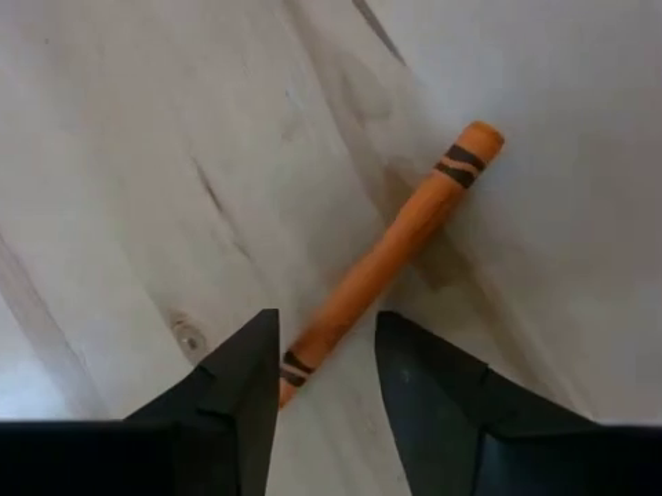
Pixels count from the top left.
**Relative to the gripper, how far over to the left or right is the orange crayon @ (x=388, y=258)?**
0.012 m right

